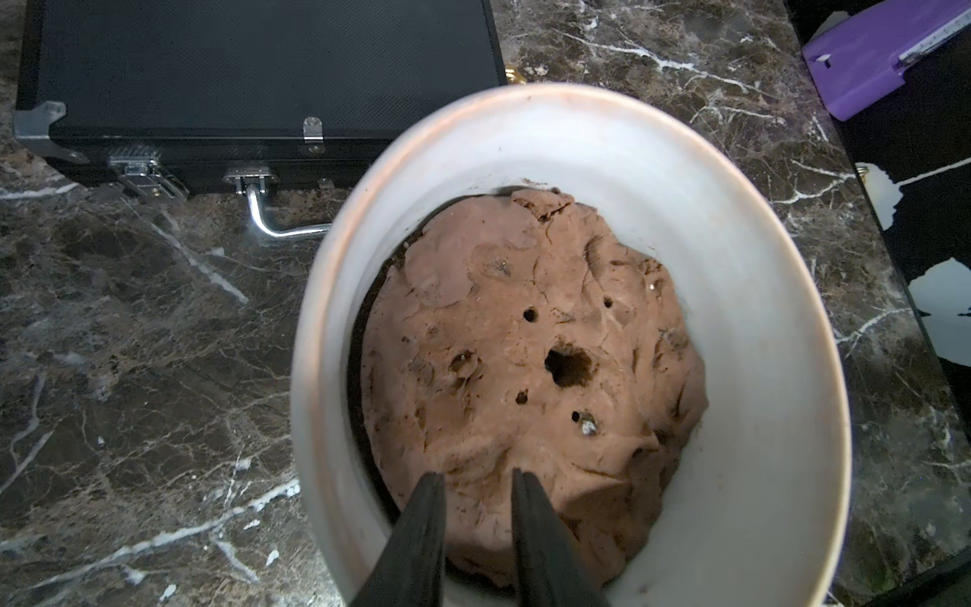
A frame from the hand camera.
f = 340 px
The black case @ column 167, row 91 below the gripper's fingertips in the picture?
No.
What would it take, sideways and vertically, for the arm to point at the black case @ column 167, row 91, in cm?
The sideways and vertical offset from the gripper's axis to the black case @ column 167, row 91 is 19 cm to the left and 10 cm up.
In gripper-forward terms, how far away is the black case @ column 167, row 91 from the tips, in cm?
In the pointing direction, the distance still to close between the jaws and the black case @ column 167, row 91 is 17 cm.
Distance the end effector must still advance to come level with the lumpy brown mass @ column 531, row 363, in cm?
The gripper's remaining advance to be level with the lumpy brown mass @ column 531, row 363 is 7 cm.
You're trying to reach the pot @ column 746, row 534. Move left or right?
Aligning the TCP with the pot @ column 746, row 534 requires a shift to the right.
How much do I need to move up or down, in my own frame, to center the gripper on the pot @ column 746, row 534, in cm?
In the eye-in-hand camera, the up/down gap between the gripper's aim and the pot @ column 746, row 534 is 5 cm down.
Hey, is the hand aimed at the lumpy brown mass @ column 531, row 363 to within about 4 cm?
Yes.
